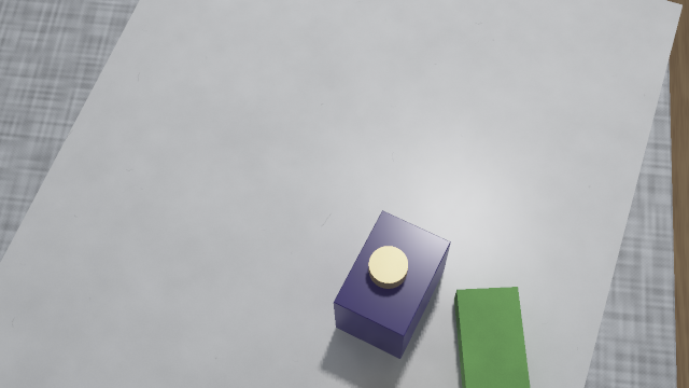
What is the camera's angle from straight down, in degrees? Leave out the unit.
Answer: 24
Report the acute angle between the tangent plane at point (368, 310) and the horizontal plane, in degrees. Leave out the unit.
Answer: 1
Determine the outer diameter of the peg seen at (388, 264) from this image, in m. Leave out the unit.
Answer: 0.025
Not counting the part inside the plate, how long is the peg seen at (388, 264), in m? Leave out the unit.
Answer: 0.011
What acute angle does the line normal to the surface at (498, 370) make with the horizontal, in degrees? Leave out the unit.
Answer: 90
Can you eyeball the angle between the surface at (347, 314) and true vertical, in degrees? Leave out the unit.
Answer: 1
